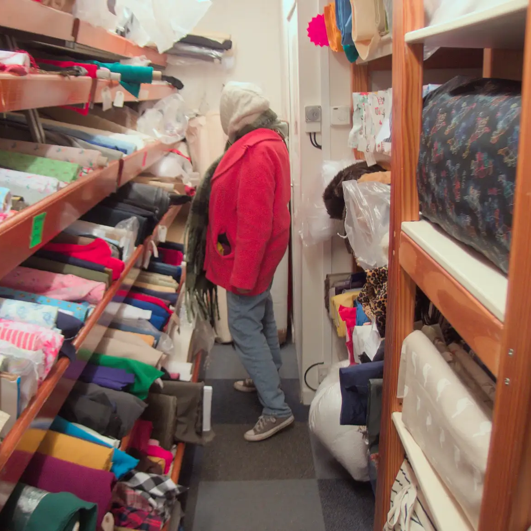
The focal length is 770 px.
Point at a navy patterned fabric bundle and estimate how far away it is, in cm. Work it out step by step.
Location: (471, 162)
Edge pixels: (466, 77), (477, 249)
Size in the image = √((477 − 466)² + (249 − 77)²) = 172 px
Physical size ≈ 37.3 cm
Depth = focal length × physical size ÷ size in the image = 770 × 37.3 ÷ 172 = 167.0 cm
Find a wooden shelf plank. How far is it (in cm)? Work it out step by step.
Location: (453, 302)
Edge pixels: (401, 238), (499, 359)
Size in the image = √((499 − 401)² + (359 − 238)²) = 156 px
Physical size ≈ 34.1 cm
Depth = focal length × physical size ÷ size in the image = 770 × 34.1 ÷ 156 = 168.3 cm
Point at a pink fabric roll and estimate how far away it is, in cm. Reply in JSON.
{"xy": [11, 332], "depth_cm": 206.9}
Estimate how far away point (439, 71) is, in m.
3.352
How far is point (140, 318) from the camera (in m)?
3.318
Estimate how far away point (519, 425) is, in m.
1.465
